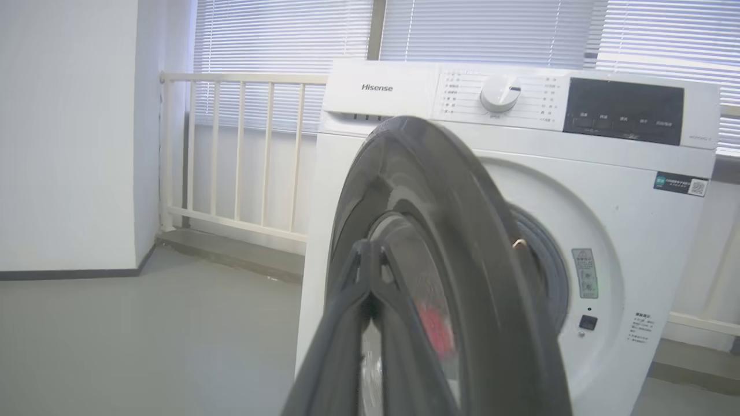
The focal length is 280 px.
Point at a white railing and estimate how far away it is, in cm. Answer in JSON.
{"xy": [270, 78], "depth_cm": 130.9}
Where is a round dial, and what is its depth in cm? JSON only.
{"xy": [502, 88], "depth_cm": 39.6}
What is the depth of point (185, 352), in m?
0.89
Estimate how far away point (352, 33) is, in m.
1.25
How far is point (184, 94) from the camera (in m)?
1.52
